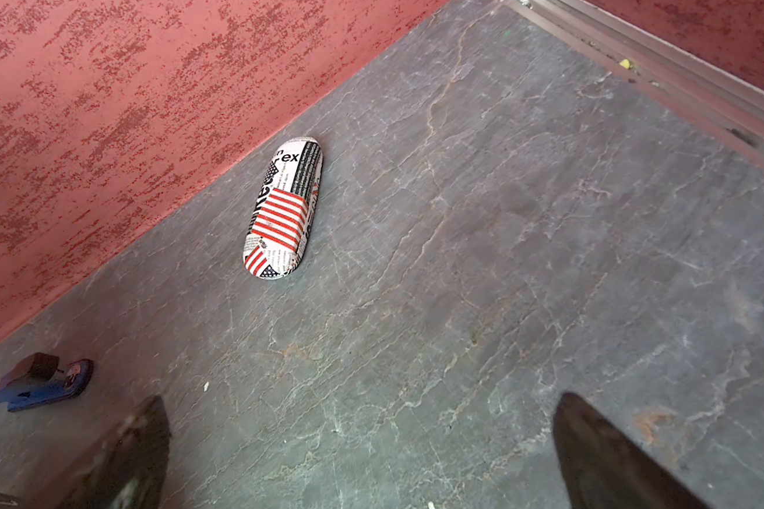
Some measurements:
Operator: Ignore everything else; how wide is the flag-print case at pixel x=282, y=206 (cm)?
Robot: 6.4 cm
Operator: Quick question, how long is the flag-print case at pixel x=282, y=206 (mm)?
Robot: 156 mm
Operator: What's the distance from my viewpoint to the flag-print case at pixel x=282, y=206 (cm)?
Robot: 40.2 cm
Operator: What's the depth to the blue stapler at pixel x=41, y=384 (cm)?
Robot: 45.1 cm
